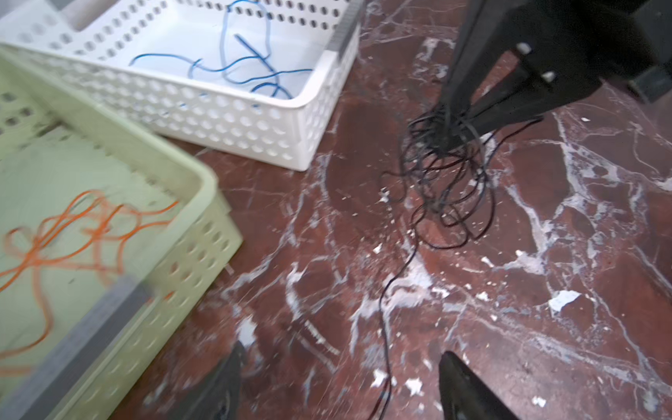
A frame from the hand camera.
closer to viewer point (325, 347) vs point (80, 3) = Point (325, 347)
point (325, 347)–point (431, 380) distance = 76mm
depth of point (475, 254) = 216mm
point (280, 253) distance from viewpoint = 221mm
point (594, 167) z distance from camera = 255mm
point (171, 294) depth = 169mm
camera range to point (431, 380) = 176mm
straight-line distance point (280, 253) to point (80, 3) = 329mm
